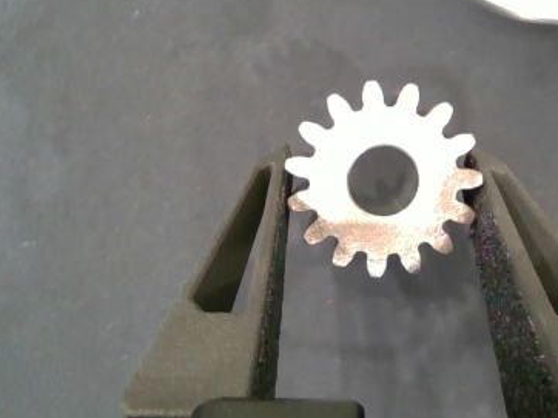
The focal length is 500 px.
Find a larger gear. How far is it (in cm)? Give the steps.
Pixel: (381, 125)
Edge pixels: (371, 81), (393, 253)
Span in pixels = √((393 - 371)² + (253 - 81)²) = 173 px
Physical span ≈ 3.6 cm
Distance from the camera = focal length × physical span / span in pixels = 500 × 3.6 / 173 = 10.4 cm
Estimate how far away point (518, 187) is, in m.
0.10
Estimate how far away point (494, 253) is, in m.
0.10
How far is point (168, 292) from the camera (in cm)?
18.0
